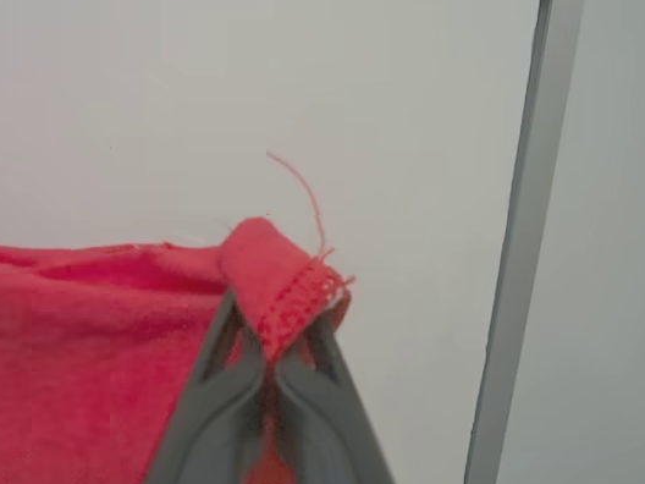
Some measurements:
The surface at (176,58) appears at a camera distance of 290 mm.
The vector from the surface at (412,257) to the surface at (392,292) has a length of 22 mm.
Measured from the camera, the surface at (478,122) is 318 mm away.
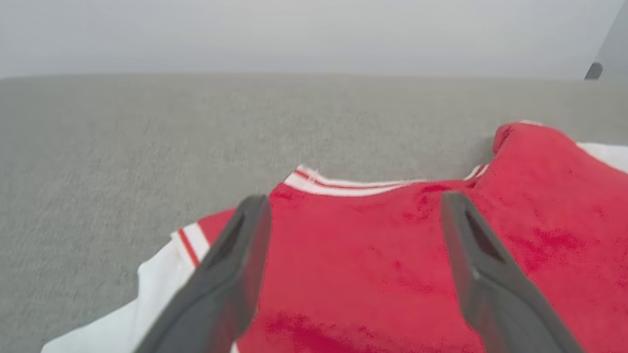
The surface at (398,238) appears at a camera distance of 258 mm.
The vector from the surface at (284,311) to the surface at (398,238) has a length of 81 mm.
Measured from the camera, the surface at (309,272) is 243 mm away.
